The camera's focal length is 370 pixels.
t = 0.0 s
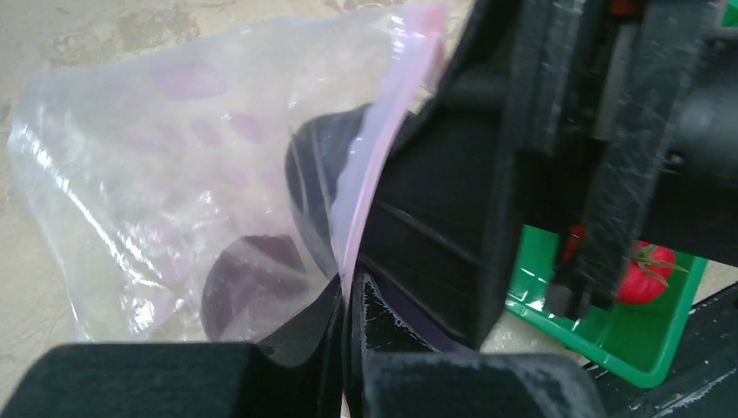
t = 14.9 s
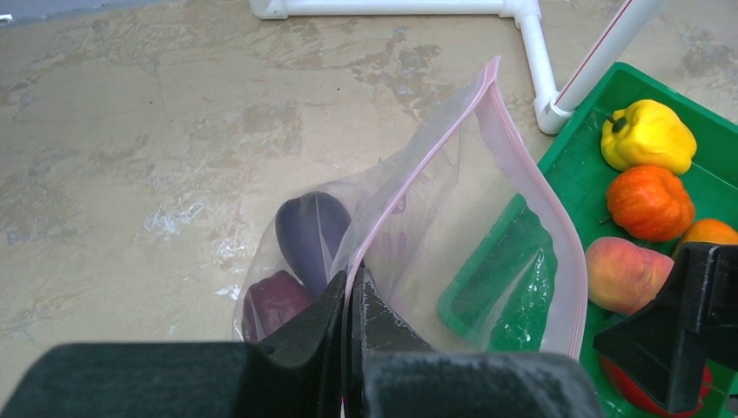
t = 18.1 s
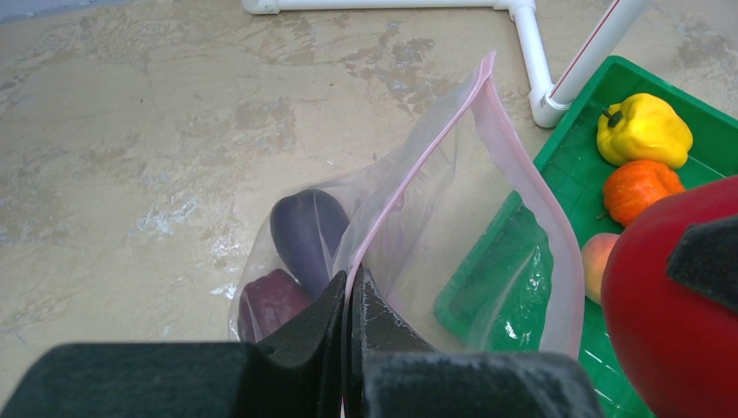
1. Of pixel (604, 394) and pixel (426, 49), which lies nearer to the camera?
Pixel (604, 394), I think.
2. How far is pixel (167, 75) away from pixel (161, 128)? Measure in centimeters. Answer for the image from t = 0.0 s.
Best guess: 5.5 cm.
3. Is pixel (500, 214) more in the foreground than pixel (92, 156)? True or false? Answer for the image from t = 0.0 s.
True
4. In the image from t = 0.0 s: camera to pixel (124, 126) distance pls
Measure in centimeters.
Around 34.1 cm.
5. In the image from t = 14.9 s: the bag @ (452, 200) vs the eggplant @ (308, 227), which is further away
The farther one is the bag.
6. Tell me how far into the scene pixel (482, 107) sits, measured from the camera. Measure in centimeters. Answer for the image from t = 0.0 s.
Maybe 8.5 cm.
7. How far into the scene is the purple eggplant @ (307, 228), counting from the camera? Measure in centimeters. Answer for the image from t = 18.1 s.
Looks like 33.9 cm.
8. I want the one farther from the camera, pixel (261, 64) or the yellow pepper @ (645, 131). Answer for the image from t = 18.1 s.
Farther: pixel (261, 64)
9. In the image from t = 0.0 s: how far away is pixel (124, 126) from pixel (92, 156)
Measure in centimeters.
Somewhere around 3.8 cm.
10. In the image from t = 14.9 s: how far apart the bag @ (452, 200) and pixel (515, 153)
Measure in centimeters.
Around 29.4 cm.
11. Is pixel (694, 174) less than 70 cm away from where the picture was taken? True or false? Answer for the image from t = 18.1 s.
True
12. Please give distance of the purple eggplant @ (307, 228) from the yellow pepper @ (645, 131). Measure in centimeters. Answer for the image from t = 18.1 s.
Somewhere around 36.1 cm.
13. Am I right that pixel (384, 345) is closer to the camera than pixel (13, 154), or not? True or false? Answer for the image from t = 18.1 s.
True
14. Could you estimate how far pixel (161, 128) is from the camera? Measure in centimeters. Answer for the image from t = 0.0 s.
34.4 cm.
